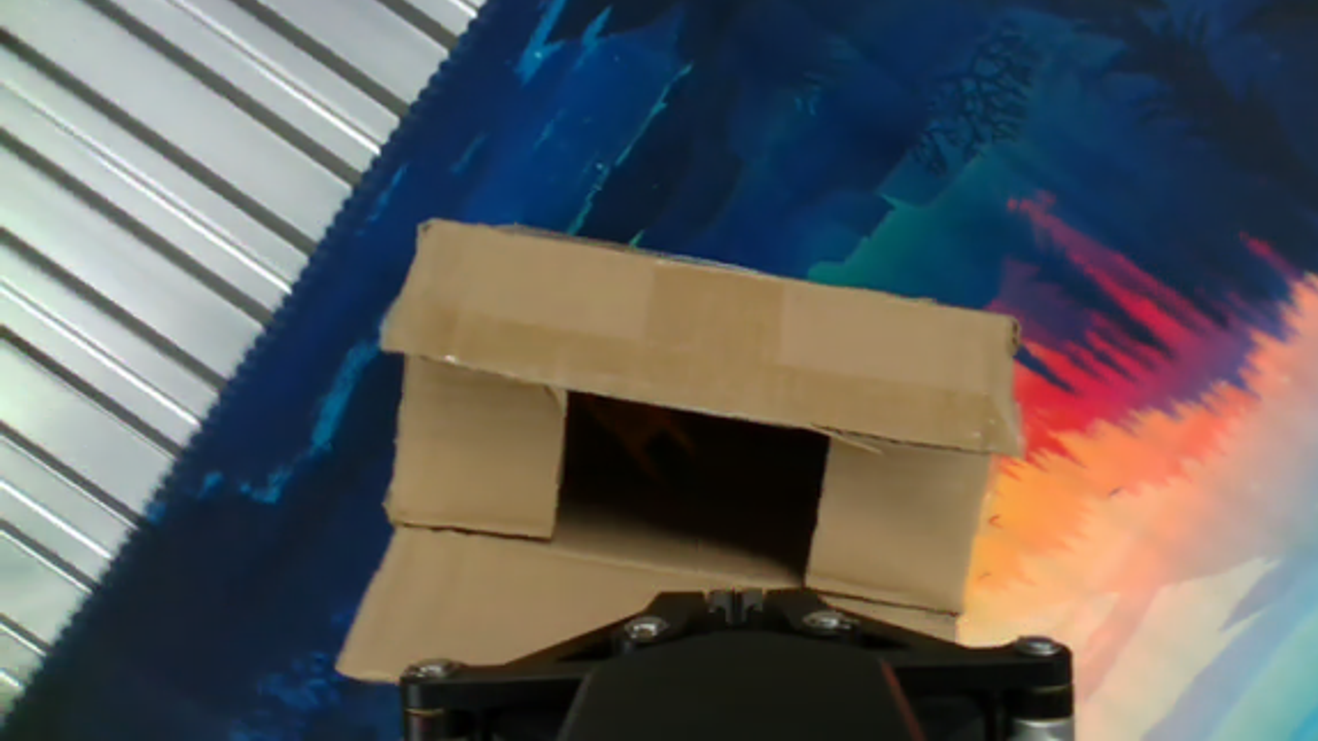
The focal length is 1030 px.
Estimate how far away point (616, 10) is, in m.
0.487
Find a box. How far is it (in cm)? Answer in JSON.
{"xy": [584, 427], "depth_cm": 47.7}
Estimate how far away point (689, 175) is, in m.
0.494
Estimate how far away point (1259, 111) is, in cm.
49.6
